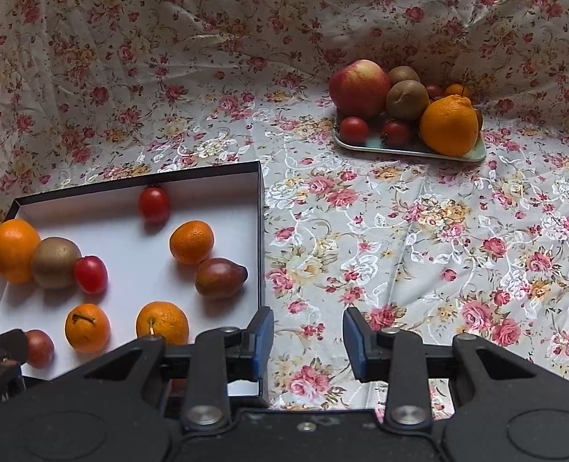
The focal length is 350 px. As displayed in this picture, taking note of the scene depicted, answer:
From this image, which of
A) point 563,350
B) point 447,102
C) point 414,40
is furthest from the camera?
point 414,40

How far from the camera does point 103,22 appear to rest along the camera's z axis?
0.370 metres

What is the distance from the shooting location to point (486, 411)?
51 mm

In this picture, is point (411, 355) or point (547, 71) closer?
point (411, 355)

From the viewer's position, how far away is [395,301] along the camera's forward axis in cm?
26.9

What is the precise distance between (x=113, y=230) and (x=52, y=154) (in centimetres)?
19.6

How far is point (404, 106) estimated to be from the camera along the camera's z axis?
354mm

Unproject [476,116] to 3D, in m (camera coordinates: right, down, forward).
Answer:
(0.207, -0.126, 0.326)

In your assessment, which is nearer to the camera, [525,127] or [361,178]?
[361,178]

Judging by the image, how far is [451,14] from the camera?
36.4cm

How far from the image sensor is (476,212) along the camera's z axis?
12.44 inches

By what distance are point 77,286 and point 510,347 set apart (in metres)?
0.400

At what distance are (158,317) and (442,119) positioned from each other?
32.9cm

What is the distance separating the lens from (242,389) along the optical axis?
235 millimetres

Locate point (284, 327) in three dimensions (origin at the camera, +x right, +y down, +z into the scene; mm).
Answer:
(-1, 75, 267)

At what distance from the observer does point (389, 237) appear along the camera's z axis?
1.013ft

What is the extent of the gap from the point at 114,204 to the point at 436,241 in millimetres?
336

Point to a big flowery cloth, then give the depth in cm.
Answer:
(439, 227), 31.0 cm
